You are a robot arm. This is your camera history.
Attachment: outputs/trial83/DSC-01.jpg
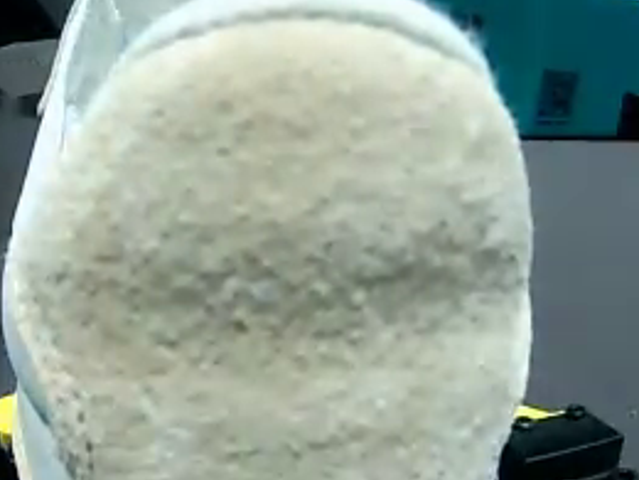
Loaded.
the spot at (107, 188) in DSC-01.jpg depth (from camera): 0.049 m
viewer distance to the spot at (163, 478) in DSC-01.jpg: 0.051 m
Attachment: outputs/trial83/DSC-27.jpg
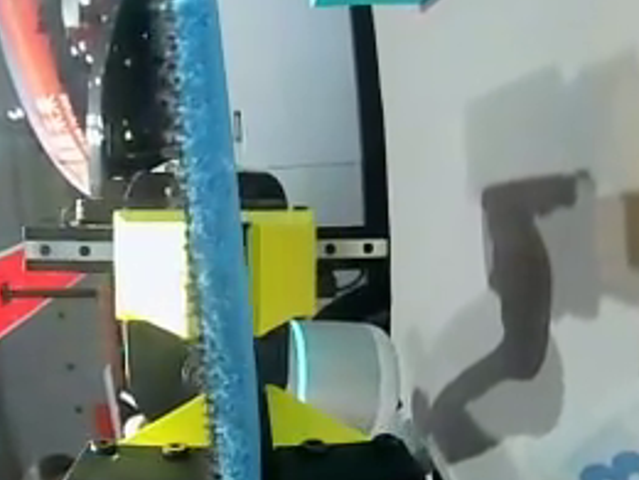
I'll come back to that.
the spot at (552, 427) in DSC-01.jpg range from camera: 0.081 m
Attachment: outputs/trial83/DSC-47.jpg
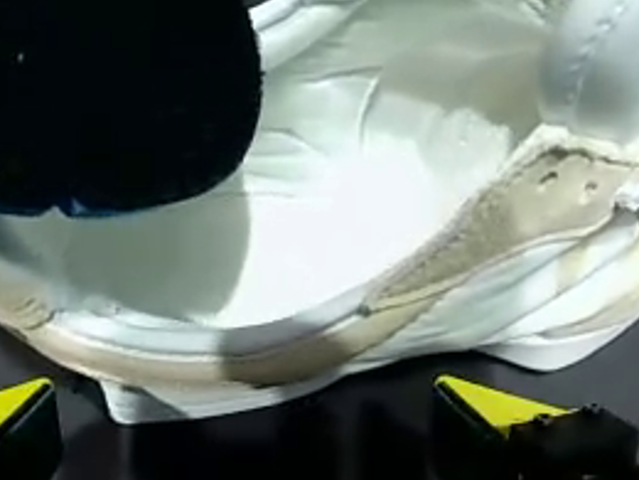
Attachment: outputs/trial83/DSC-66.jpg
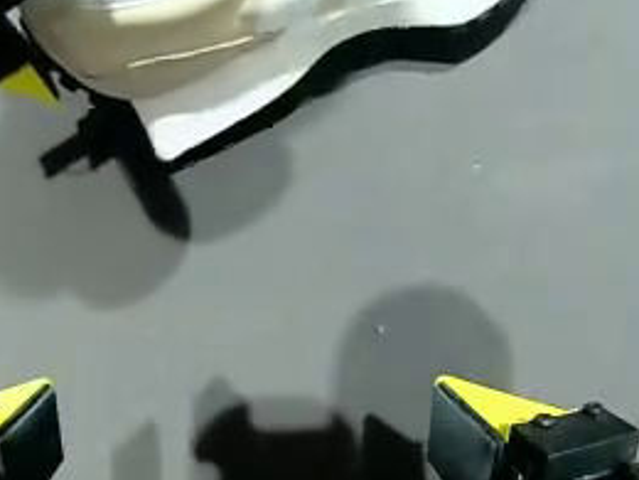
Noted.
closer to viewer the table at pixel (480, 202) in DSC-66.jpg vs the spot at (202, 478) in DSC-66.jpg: the spot at (202, 478) in DSC-66.jpg
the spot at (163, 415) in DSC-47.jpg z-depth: 0.165 m
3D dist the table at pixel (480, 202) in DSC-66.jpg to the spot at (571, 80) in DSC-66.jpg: 0.097 m
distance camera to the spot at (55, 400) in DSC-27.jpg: 5.872 m
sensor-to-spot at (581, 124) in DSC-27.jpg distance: 0.316 m
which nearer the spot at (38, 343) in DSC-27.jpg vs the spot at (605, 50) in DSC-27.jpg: the spot at (605, 50) in DSC-27.jpg
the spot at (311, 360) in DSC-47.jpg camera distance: 0.102 m
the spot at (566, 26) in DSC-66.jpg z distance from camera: 0.266 m
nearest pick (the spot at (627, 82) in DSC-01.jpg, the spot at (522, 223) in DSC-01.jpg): the spot at (522, 223) in DSC-01.jpg
